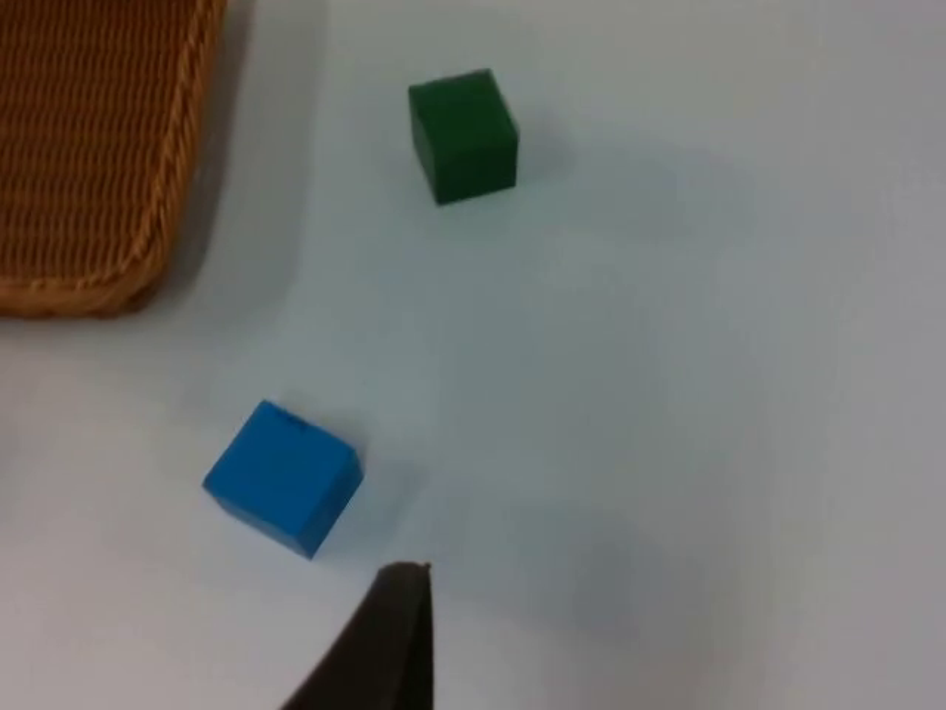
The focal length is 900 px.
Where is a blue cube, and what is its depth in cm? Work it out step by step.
Location: (283, 475)
Opposite edges: (232, 442), (342, 512)
Span in pixels = √((342 - 232)² + (512 - 442)²) = 130 px
True span ≈ 6.1 cm
Distance = focal length × true span / span in pixels = 900 × 6.1 / 130 = 42.2 cm
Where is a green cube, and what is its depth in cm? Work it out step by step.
Location: (463, 133)
Opposite edges: (450, 77), (480, 196)
Span in pixels = √((480 - 450)² + (196 - 77)²) = 123 px
True span ≈ 6.6 cm
Distance = focal length × true span / span in pixels = 900 × 6.6 / 123 = 48.3 cm
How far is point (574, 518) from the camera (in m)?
0.44
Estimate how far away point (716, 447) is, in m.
0.46
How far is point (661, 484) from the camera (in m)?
0.45
